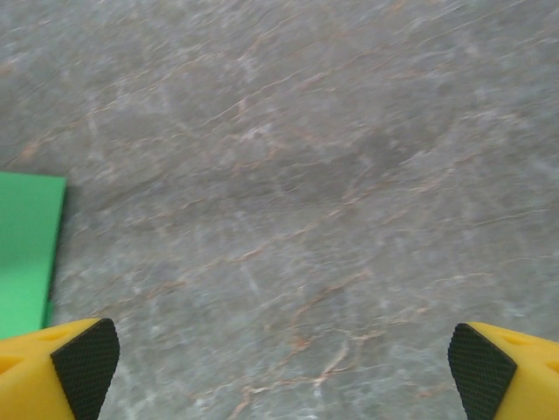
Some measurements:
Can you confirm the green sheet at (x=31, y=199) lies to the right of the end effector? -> No.
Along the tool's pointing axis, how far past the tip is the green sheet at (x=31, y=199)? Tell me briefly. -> 18.7cm ahead.
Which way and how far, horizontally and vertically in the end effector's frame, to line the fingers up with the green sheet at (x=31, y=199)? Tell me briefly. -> Go 20.9cm to the left and 4.4cm down.
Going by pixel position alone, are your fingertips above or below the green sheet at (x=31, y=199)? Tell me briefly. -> In the picture, the fingertips are below the green sheet at (x=31, y=199).
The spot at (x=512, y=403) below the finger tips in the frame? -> Yes.
